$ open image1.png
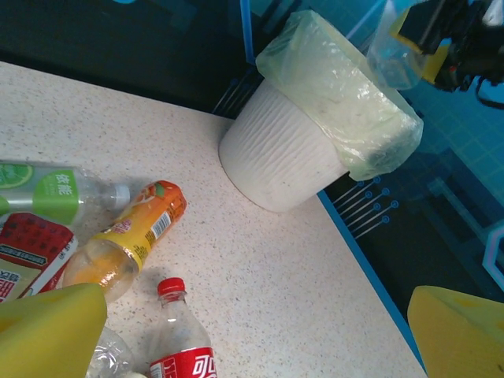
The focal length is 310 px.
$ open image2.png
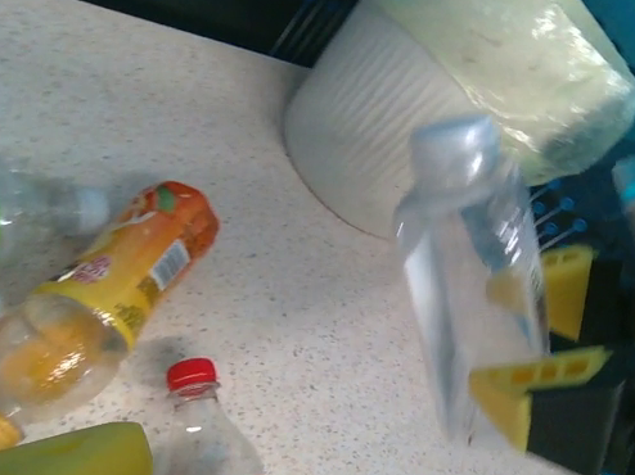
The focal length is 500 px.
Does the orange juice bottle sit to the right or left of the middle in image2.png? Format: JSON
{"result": "left"}
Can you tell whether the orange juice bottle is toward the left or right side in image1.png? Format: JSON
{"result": "left"}
